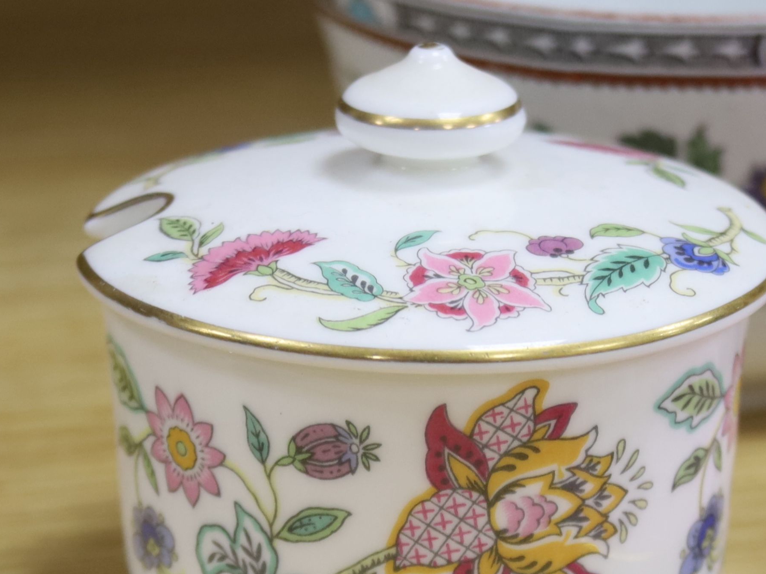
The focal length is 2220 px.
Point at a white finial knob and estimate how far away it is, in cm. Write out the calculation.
Location: (430, 108)
Edges: (336, 107), (526, 113)
Size in the image = √((526 - 336)² + (113 - 107)²) = 190 px
Real size ≈ 2.5 cm
Distance from the camera = focal length · real size / size in the image = 2220 · 2.5 / 190 = 29.2 cm
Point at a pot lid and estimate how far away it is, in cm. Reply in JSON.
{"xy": [434, 234], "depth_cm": 28.7}
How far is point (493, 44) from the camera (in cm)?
35.9
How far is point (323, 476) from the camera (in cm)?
28.0
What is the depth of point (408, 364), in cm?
26.8
